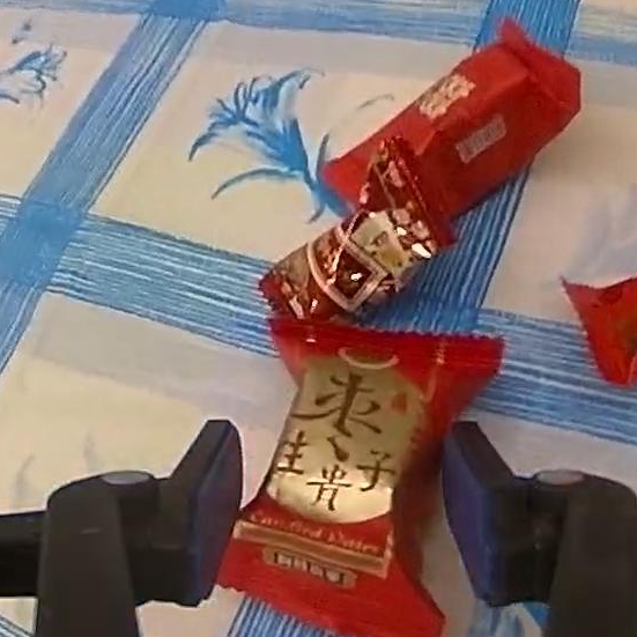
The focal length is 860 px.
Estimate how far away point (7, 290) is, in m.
0.239
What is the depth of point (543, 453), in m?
0.179
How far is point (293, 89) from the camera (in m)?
0.260
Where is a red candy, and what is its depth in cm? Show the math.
Pixel: (491, 116)
Opposite edges: (425, 92), (499, 184)
Size in pixels = sqrt((499 - 425)**2 + (184 - 92)**2) = 118 px
True size ~ 3.0 cm
Distance from the camera = focal length * true size / size in pixels = 860 * 3.0 / 118 = 21.9 cm
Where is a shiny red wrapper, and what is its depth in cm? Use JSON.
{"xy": [331, 534], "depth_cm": 15.2}
